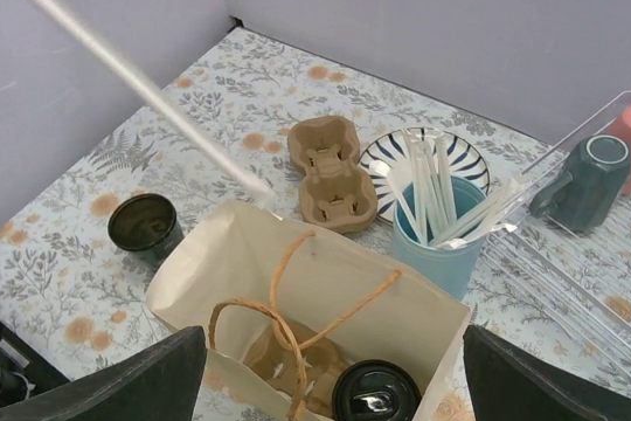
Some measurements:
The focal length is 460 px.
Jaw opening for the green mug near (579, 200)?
~3.2 inches
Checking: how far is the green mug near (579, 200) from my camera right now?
~23.1 inches
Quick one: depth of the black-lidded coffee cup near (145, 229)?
~24.3 inches
